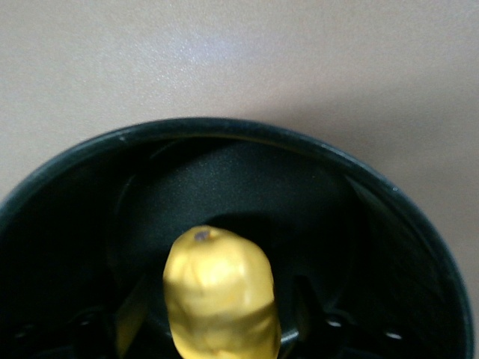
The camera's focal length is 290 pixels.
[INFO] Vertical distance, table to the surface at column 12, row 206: 0.086 m
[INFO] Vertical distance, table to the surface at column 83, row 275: 0.031 m
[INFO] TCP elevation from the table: 0.019 m
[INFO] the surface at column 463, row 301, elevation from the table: 0.083 m
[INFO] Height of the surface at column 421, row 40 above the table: 0.000 m
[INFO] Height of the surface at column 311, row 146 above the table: 0.086 m
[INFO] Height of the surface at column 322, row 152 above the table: 0.086 m
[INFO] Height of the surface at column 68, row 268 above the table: 0.040 m
